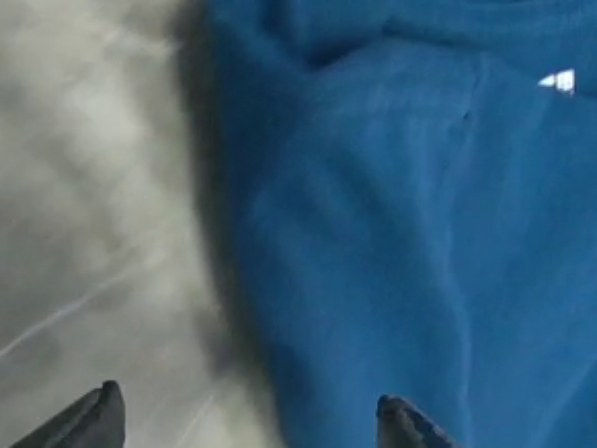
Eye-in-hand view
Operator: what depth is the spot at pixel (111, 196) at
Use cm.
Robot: Roughly 15.1 centimetres.
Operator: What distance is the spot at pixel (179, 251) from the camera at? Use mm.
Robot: Roughly 164 millimetres.
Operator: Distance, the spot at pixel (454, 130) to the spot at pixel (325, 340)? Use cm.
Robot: Roughly 5.8 centimetres.
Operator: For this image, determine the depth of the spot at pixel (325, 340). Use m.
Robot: Roughly 0.174 metres.
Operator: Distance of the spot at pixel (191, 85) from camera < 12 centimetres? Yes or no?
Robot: No.
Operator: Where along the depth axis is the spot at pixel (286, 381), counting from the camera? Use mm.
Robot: Roughly 178 millimetres.
